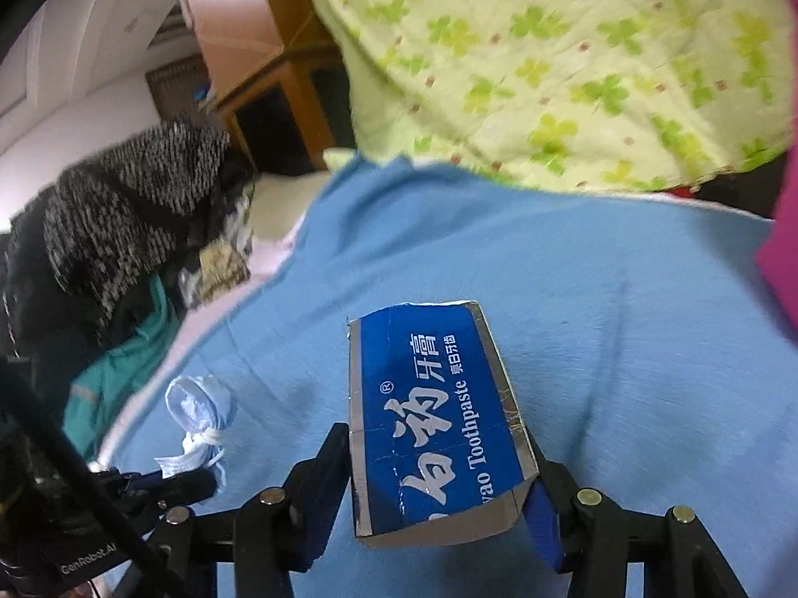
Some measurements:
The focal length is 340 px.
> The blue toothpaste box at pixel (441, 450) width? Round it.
2 in wide.
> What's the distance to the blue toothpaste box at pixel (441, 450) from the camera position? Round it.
Looks like 4 in.
